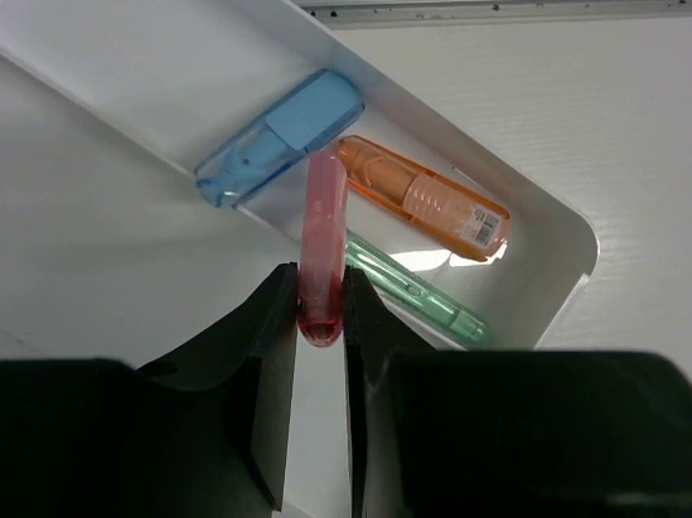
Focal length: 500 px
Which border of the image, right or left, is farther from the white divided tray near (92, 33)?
right
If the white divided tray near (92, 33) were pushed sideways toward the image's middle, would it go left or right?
right
